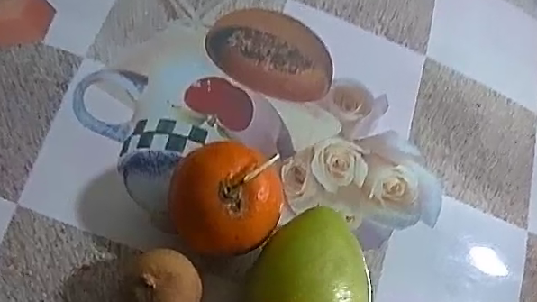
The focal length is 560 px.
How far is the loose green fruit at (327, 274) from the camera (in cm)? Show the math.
Real span ≈ 3.7 cm
Opposite edges: (262, 251), (371, 290)
Span in the image = sqrt((371 - 262)^2 + (290 - 251)^2) = 116 px
Distance = focal length * real span / span in the image = 560 * 3.7 / 116 = 17.9 cm
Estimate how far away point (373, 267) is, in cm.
20.8
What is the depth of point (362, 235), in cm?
21.0
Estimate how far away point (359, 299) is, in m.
0.17
